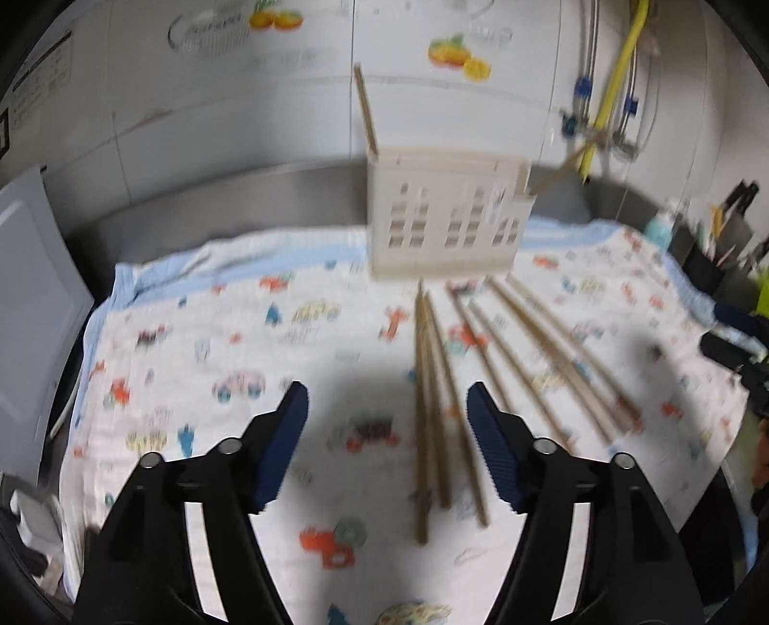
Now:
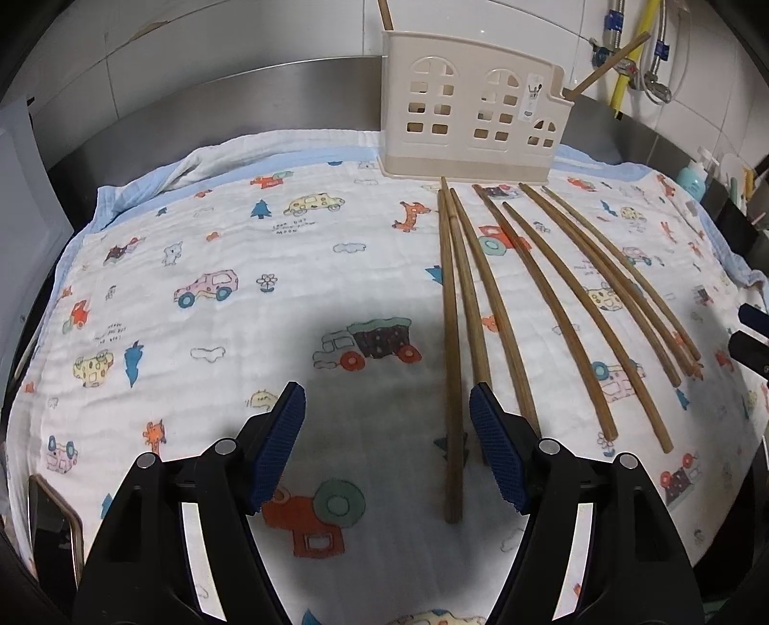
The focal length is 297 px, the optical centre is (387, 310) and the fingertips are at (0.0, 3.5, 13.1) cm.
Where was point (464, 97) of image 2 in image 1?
[437, 213]
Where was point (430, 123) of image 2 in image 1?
[409, 237]
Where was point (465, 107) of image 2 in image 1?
[438, 222]
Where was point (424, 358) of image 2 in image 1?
[401, 443]
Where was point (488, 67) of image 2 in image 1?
[457, 186]
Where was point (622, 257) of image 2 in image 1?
[572, 337]
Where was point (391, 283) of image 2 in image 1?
[379, 386]
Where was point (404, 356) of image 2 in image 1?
[389, 442]
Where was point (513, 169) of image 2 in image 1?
[482, 262]
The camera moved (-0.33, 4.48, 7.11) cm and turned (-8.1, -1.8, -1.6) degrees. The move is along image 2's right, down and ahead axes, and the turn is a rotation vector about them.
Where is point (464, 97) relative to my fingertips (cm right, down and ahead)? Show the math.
Match in image 1: (437, 213)
Lens distortion: too large to triangulate
Estimated depth: about 19.7 cm
Right of the camera: about 6.5 cm
Down from the camera: about -18.1 cm
Offset = (right, down, depth) - fingertips = (6.5, -18.1, 19.7) - (0.0, 3.5, 13.1) = (6.5, -21.6, 6.6) cm
Would the fingertips close on that exact spot? no
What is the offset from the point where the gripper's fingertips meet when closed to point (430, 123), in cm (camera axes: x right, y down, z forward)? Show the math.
Match in image 1: (409, 237)
Lens distortion: too large to triangulate
Estimated depth: about 22.0 cm
Right of the camera: about 3.7 cm
Down from the camera: about -16.3 cm
Offset = (right, down, depth) - fingertips = (3.7, -16.3, 22.0) - (0.0, 3.5, 13.1) = (3.7, -19.8, 8.9) cm
Would the fingertips close on that exact spot? no
